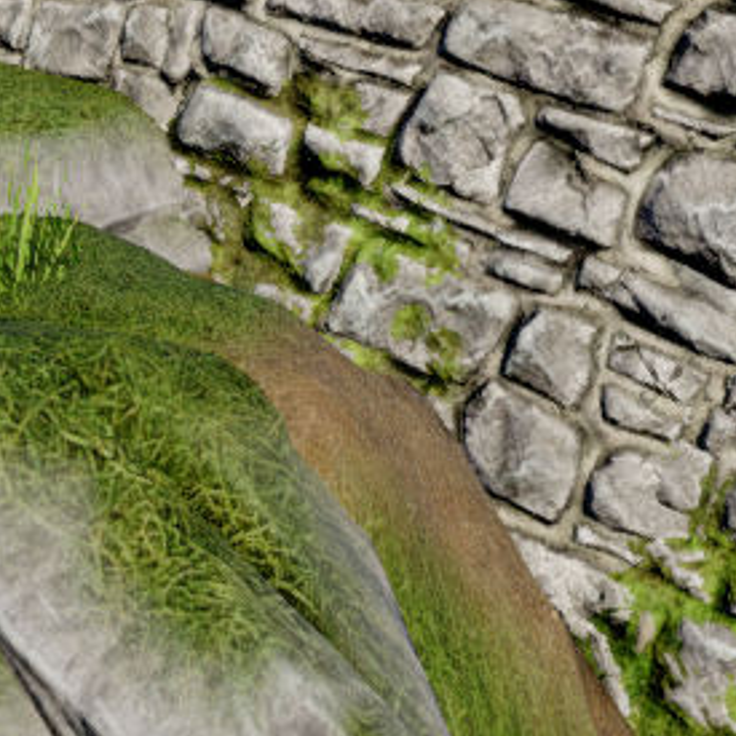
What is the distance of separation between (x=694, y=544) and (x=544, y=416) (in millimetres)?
962

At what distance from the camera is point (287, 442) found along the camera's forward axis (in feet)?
10.2

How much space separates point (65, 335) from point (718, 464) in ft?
11.6

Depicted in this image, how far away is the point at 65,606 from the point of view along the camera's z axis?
2099mm

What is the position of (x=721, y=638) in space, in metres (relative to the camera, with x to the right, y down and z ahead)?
(1.72, 1.31, 4.93)

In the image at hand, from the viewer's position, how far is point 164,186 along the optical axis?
5.62 metres

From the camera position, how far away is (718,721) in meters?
5.01

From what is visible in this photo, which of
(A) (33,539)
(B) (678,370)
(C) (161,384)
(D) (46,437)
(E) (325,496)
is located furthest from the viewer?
(B) (678,370)

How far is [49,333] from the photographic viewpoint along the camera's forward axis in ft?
9.27

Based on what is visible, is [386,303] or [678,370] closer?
[678,370]

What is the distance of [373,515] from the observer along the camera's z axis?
10.9ft

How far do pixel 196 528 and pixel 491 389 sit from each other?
10.1ft

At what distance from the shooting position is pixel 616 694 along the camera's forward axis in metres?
5.19

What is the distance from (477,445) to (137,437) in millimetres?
2938

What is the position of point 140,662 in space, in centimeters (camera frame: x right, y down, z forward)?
(-55, 68, 207)

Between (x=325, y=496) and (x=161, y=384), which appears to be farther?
(x=325, y=496)

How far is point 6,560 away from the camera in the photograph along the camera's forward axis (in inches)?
83.2

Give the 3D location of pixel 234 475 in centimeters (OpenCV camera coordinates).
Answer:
(-43, 32, 267)

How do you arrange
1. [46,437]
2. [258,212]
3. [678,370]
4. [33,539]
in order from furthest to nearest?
[258,212] > [678,370] > [46,437] > [33,539]

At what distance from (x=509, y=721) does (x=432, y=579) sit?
2.67ft

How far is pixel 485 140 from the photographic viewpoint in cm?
492

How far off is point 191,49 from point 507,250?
2.57m
